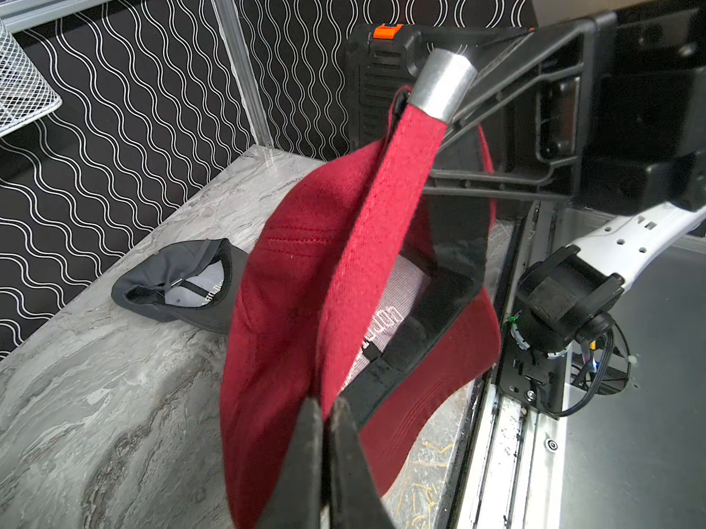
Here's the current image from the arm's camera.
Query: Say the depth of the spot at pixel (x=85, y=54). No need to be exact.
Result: 0.46 m
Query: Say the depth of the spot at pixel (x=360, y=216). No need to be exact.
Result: 0.09 m
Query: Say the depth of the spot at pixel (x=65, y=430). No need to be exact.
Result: 0.40 m
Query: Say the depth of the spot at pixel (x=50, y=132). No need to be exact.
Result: 0.44 m
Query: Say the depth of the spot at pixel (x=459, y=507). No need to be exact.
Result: 0.35 m
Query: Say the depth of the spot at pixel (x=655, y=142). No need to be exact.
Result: 0.12 m
